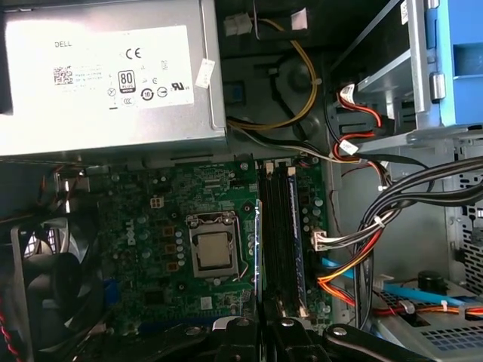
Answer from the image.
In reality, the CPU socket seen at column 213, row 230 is 5 centimetres wide.
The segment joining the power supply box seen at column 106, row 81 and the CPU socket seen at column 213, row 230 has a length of 18 centimetres.
